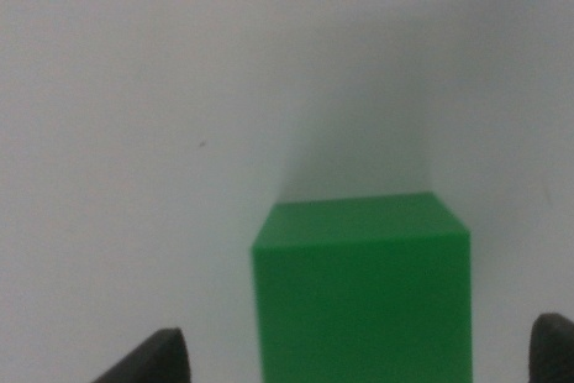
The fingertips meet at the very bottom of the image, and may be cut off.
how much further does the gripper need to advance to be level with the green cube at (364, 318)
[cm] Looks like 1 cm.
